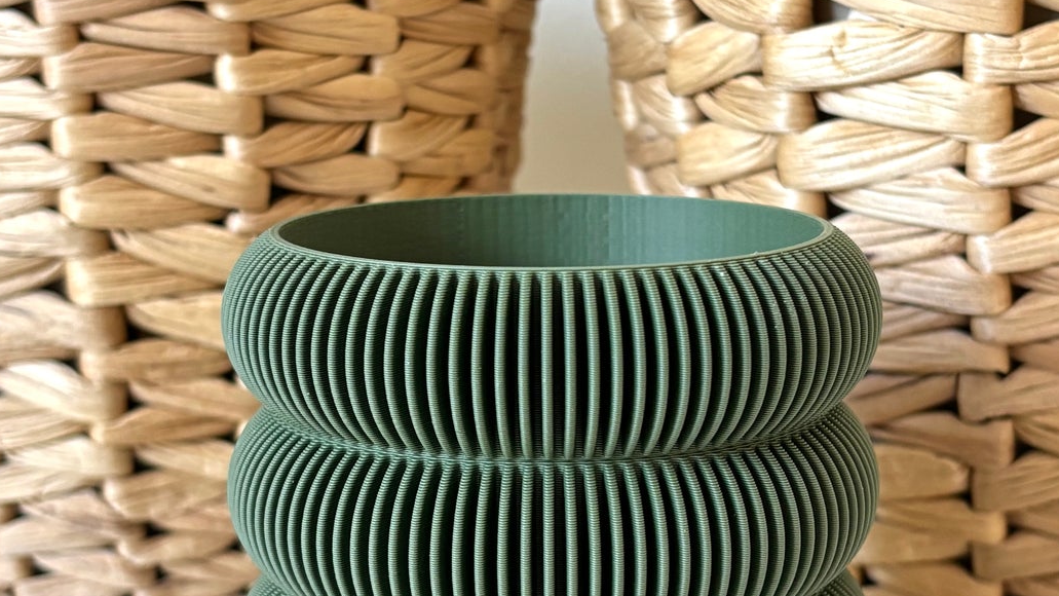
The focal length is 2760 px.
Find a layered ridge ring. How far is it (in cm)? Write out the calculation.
Pixel: (554, 327)
Edge pixels: (224, 327), (877, 321)
Span in the image = √((877 - 224)² + (327 - 321)²) = 653 px
True span ≈ 9.8 cm
Distance from the camera = focal length · true span / span in the image = 2760 · 9.8 / 653 = 41.4 cm
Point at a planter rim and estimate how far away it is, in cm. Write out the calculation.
Pixel: (550, 227)
Edge pixels: (266, 231), (834, 231)
Span in the image = 834 - 266 = 568 px
True span ≈ 10.0 cm
Distance from the camera = focal length · true span / span in the image = 2760 · 10.0 / 568 = 48.6 cm
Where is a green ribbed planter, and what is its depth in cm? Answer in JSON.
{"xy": [554, 585], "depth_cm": 40.8}
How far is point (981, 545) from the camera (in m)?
0.514
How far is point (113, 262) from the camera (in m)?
0.523
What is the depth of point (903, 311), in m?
0.505
